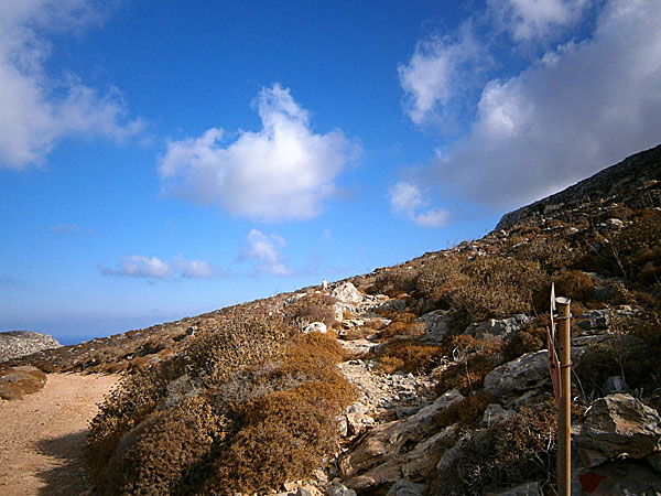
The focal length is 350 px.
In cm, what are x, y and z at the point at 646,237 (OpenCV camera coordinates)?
(1040, -34, 1147)

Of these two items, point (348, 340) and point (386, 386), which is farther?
point (348, 340)

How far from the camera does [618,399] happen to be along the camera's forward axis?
3684 mm

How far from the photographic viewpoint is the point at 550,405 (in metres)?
4.47

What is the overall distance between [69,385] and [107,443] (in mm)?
15852

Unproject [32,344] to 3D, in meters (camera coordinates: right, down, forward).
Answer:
(-33.65, 10.88, 39.31)

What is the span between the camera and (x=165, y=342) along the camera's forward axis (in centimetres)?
2522

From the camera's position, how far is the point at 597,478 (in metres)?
3.28

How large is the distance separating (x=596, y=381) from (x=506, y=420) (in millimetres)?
1792

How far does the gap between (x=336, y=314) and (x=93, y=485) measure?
9224 millimetres

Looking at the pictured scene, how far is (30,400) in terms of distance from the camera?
17.0 metres

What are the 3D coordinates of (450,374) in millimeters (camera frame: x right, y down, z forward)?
(2726, 2877, 7941)

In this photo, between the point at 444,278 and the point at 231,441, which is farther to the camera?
the point at 444,278

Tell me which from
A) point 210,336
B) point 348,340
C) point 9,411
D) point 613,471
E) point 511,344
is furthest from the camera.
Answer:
point 9,411

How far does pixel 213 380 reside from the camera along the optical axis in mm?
8305

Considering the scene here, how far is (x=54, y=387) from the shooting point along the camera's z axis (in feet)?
65.6

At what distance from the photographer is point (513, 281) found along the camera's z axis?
11.6 meters

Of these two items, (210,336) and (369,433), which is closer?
(369,433)

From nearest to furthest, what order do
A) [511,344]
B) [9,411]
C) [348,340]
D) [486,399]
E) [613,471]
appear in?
[613,471] → [486,399] → [511,344] → [348,340] → [9,411]

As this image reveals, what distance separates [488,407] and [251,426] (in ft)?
13.3

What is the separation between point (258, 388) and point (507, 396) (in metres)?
4.76

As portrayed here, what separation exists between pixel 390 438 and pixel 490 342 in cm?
425

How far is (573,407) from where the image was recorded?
4547 millimetres
